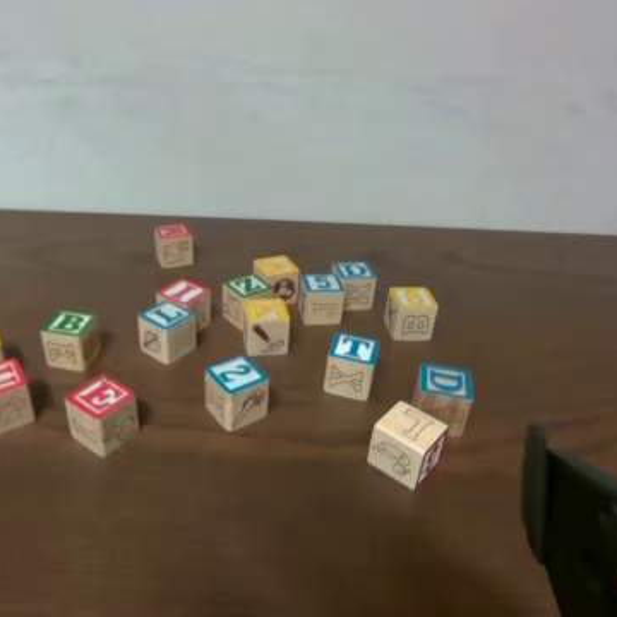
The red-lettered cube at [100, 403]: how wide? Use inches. ~1.8 inches
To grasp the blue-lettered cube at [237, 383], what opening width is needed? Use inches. ~1.5 inches
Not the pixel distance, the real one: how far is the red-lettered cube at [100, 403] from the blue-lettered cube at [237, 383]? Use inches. ~3.1 inches
